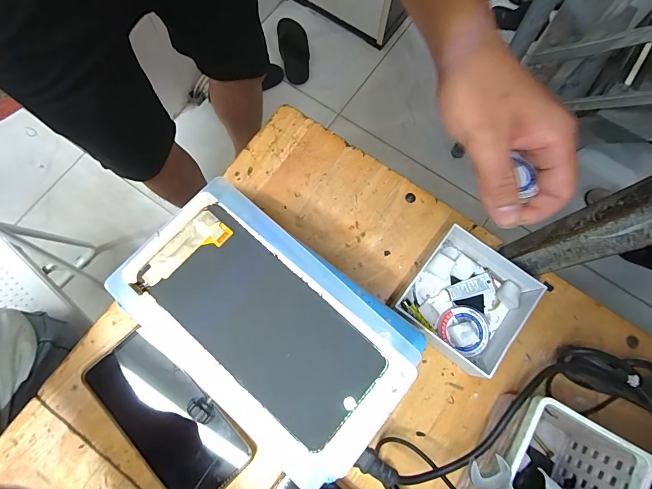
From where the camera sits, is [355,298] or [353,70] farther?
[353,70]

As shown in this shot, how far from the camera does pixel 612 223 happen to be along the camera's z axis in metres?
0.23

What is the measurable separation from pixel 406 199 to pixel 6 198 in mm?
1276

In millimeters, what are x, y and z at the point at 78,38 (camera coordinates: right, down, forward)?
(-297, -247, 433)

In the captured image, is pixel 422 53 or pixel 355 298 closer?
pixel 355 298

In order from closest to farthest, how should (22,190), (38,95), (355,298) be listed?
(355,298) → (38,95) → (22,190)

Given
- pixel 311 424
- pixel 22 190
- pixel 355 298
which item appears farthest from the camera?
pixel 22 190

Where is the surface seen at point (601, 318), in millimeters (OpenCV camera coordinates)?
(274, 73, 359)

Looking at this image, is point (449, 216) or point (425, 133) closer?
point (449, 216)

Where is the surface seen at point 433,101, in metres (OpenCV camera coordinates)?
(0.371, -0.491, 1.241)

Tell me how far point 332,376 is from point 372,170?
25.3 cm

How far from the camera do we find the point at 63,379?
13.54 inches

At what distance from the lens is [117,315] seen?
36.3cm

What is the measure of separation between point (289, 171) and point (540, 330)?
12.19 inches

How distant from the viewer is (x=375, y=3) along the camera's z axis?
1.12m

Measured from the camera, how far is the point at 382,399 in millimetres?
222

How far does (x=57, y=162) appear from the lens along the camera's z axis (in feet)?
3.81

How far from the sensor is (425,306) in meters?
0.36

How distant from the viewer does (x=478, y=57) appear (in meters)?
0.22

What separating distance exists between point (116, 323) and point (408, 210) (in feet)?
1.07

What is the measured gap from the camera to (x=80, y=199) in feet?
3.73

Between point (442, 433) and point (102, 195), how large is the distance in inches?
47.10

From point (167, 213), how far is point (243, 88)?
551 millimetres
